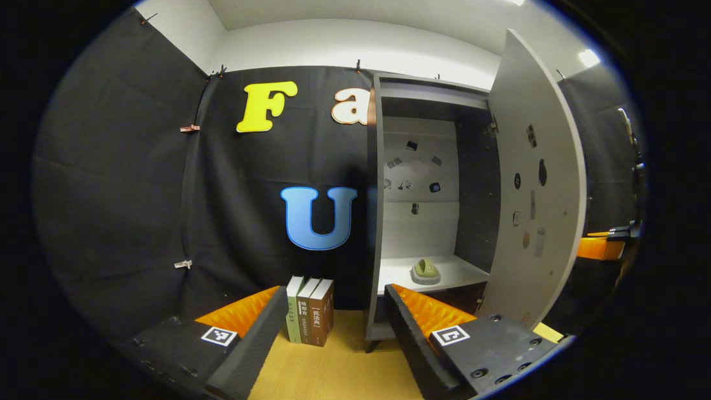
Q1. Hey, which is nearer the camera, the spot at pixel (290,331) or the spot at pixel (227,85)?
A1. The spot at pixel (290,331).

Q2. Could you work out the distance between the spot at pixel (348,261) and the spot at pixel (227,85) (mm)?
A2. About 1206 millimeters, straight-line.

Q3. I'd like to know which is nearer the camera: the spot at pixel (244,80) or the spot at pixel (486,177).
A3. The spot at pixel (486,177) is nearer the lens.

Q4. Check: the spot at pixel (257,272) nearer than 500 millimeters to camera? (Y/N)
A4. N

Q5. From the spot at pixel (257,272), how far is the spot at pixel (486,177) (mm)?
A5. 1032 millimeters

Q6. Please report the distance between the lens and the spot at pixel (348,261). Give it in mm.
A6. 912 millimeters.

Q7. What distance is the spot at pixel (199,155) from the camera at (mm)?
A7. Around 723 millimeters.

